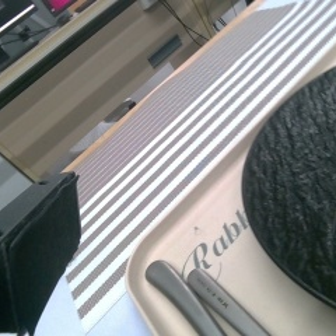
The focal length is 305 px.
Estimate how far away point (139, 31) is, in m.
1.45
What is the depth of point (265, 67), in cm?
34.8
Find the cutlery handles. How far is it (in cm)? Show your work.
Pixel: (192, 297)
Endpoints: (178, 309), (194, 293)
Span in the image = sqrt((194 - 178)**2 + (309 - 293)**2) = 23 px
True span ~ 1.4 cm
Distance = focal length * true span / span in the image = 305 * 1.4 / 23 = 18.6 cm
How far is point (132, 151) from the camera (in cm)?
37.9
